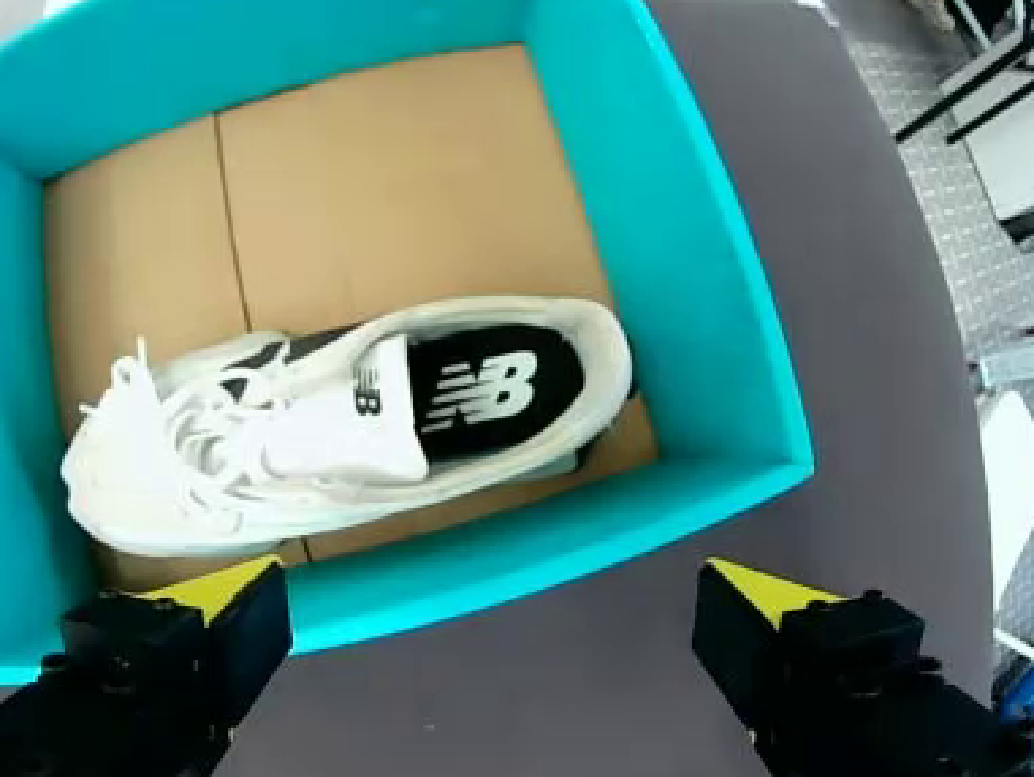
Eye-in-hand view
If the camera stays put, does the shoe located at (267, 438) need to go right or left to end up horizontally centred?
right
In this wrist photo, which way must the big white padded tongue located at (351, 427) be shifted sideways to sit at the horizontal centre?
right
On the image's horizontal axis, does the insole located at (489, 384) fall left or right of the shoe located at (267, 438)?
right
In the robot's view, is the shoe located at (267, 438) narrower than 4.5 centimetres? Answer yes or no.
no
